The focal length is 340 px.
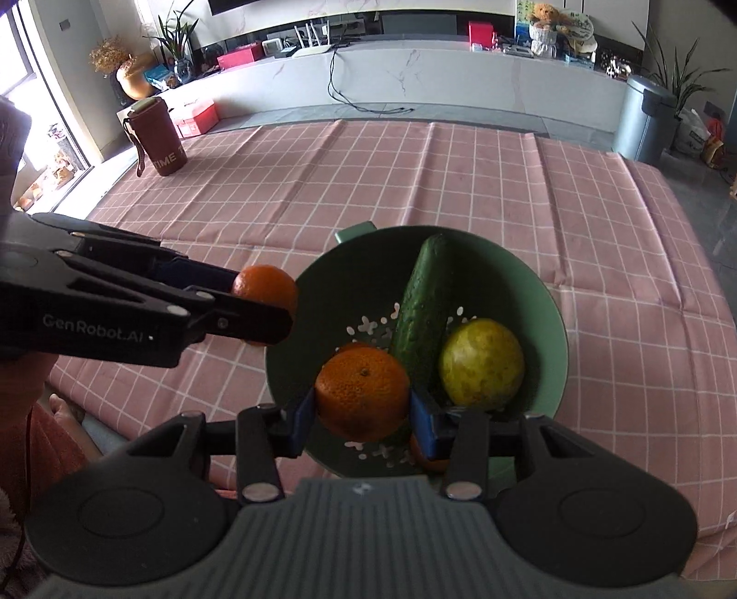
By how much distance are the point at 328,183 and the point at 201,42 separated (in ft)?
7.08

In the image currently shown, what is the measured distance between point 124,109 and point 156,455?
286.0 cm

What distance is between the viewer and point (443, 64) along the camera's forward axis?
128.1cm

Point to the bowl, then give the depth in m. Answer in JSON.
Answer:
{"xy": [559, 349], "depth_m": 0.194}

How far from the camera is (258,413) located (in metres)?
0.09

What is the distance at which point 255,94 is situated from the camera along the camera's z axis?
160.6cm

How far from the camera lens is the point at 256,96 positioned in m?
1.61

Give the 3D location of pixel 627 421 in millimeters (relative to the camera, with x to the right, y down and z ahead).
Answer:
(226, 95, 220)

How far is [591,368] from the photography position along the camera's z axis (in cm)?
25.4

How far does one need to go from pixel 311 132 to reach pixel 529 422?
61.6 centimetres

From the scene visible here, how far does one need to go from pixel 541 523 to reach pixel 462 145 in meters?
0.53

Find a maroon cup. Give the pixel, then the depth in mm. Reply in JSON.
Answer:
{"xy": [159, 138], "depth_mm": 512}

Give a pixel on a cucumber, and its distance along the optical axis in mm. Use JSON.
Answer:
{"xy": [422, 308], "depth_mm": 240}

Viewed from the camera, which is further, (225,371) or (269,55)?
(269,55)

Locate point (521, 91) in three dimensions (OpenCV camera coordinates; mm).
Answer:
(752, -1043, 1270)

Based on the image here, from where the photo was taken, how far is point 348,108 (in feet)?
5.09

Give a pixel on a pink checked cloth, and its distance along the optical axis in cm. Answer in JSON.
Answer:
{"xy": [460, 184], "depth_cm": 41.7}

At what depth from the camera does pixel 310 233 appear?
0.39 meters

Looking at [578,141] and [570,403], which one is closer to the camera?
[570,403]

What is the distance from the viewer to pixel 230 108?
170.2 centimetres

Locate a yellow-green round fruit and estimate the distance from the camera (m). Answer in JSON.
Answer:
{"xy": [482, 363], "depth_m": 0.212}

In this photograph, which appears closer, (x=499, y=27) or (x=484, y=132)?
(x=484, y=132)
